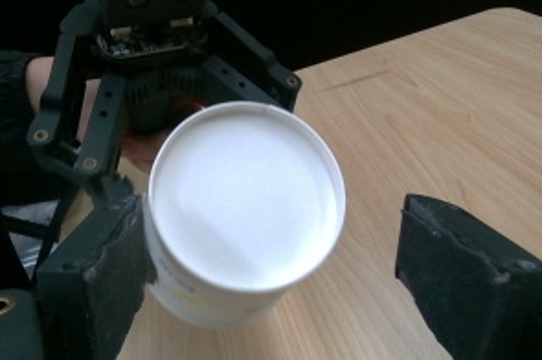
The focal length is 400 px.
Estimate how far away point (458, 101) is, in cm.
39.8
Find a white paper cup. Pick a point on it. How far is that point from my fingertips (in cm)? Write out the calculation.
Where the fingertips would meet: pixel (271, 223), depth ≈ 11.2 cm
White paper cup: pixel (247, 197), depth ≈ 11.0 cm
Forward = object depth − fingertip depth = 11.0 − 11.2 = -0.2 cm
Right of the fingertips ≈ -0.7 cm
Down from the fingertips ≈ -0.7 cm
Total distance = √(forward² + right² + down²) = √((-0.2)² + (-0.7)² + (-0.7)²) = 1.0 cm
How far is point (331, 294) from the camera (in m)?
0.27
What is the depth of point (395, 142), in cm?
37.5
